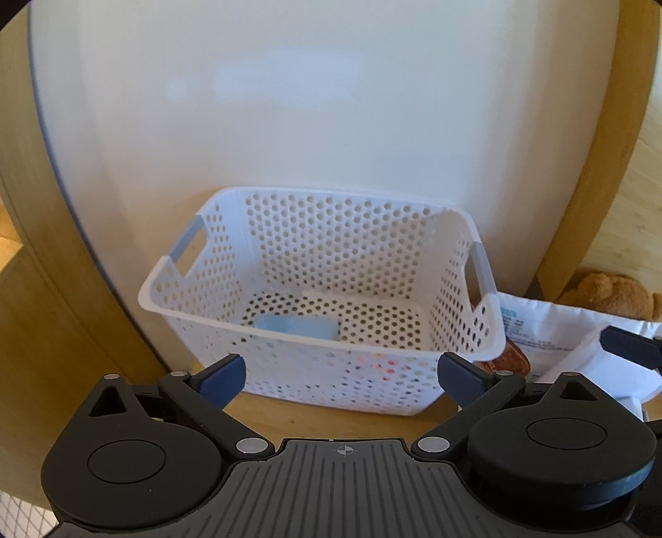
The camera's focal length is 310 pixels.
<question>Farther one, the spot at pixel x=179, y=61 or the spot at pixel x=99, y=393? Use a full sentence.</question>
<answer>Of the spot at pixel x=179, y=61 and the spot at pixel x=99, y=393, the one sitting further away is the spot at pixel x=179, y=61.</answer>
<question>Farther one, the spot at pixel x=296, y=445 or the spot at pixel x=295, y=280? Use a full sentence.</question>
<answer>Of the spot at pixel x=296, y=445 and the spot at pixel x=295, y=280, the one sitting further away is the spot at pixel x=295, y=280.</answer>
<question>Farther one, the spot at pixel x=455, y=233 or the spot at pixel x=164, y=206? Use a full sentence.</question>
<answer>Of the spot at pixel x=455, y=233 and the spot at pixel x=164, y=206, the one sitting further away is the spot at pixel x=164, y=206.</answer>
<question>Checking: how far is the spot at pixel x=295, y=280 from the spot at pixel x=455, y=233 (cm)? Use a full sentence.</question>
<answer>From the spot at pixel x=295, y=280 to the spot at pixel x=455, y=233 it is 23.5 cm.</answer>
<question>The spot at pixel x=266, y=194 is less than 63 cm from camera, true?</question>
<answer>Yes</answer>
